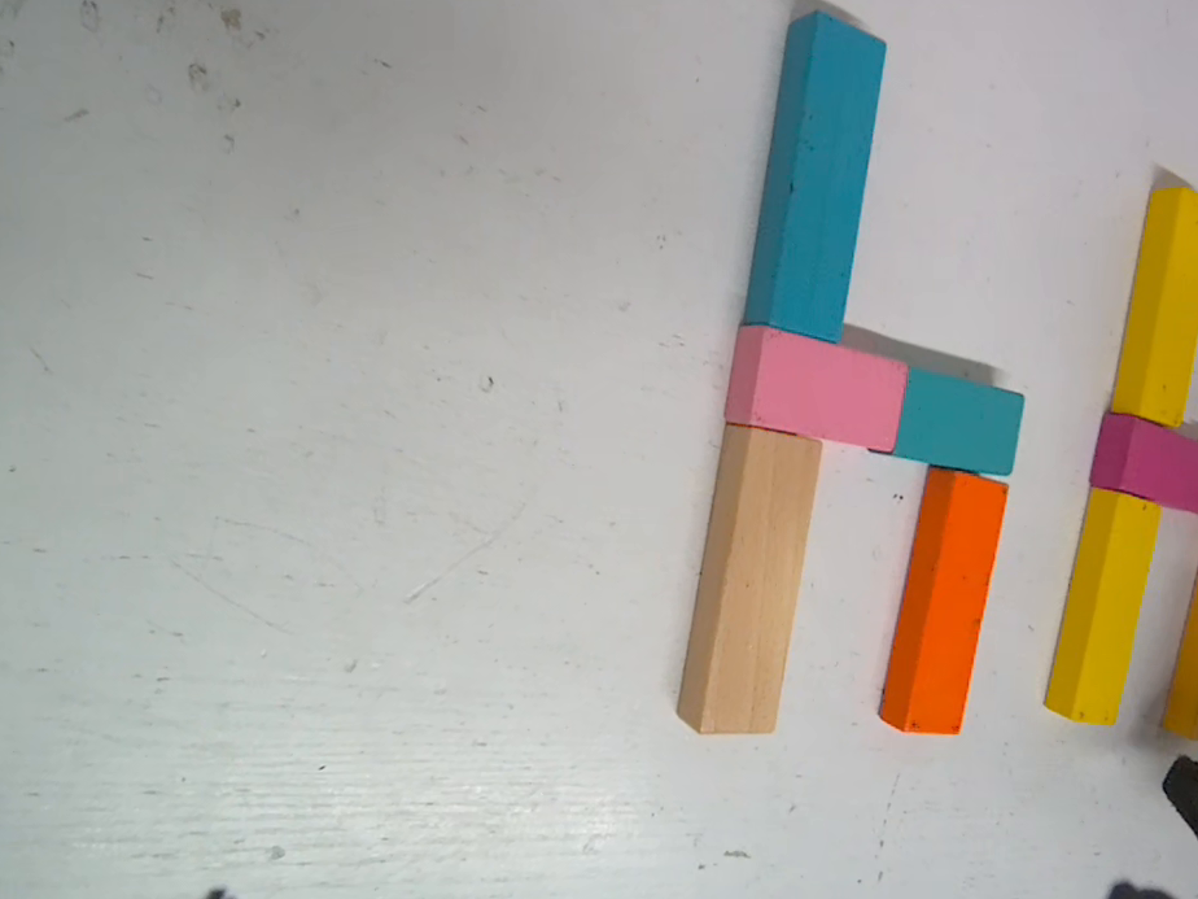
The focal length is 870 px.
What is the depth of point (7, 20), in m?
0.178
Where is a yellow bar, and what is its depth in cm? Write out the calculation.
Position in the image: (1114, 549)
Edge pixels: (1078, 721), (1127, 496)
Apparent span = sqrt((1127 - 1078)^2 + (721 - 496)^2) = 230 px
Real span: about 9.0 cm
Distance from the camera = focal length * real span / apparent span = 870 * 9.0 / 230 = 34.0 cm
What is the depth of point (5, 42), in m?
0.178
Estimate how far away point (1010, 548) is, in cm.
34.6
